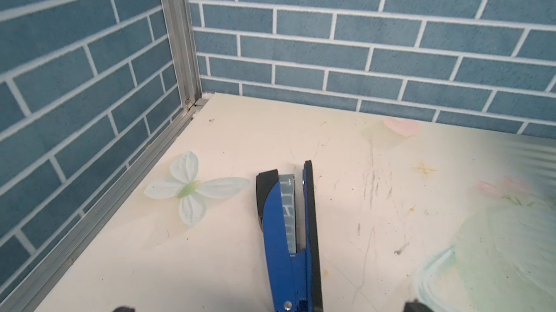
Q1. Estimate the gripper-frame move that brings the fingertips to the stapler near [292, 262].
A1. right by 0.8 in / down by 3.5 in / forward by 4.0 in

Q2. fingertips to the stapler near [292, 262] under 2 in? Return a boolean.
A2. false

